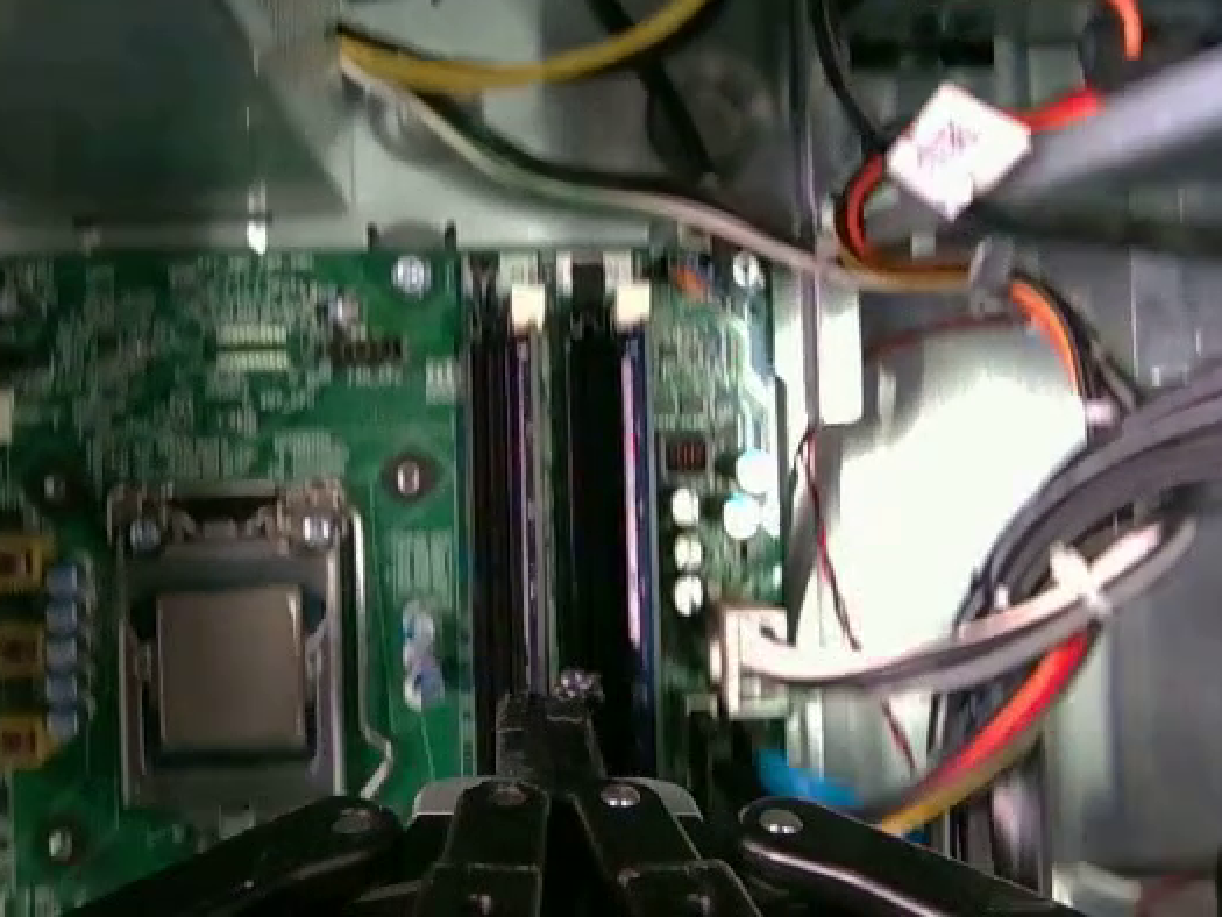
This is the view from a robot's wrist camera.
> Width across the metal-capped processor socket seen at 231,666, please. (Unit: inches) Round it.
roughly 1 in
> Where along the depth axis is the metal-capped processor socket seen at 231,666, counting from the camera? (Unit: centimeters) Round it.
19 cm from the camera.
